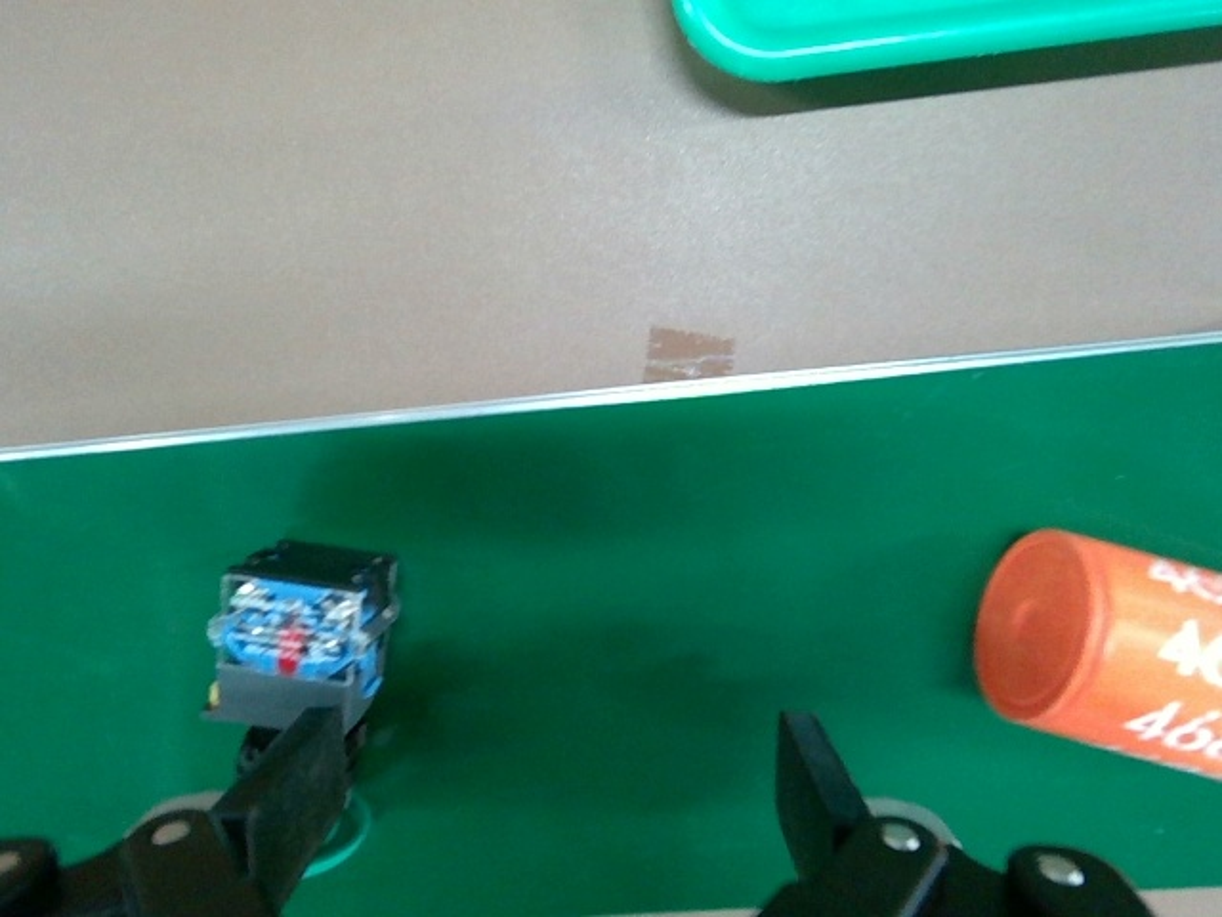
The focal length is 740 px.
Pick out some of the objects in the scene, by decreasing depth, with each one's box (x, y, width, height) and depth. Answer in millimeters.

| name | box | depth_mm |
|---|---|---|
| blue electrical relay | [204, 541, 195, 191] | 170 |
| orange plastic bottle | [976, 529, 246, 250] | 157 |

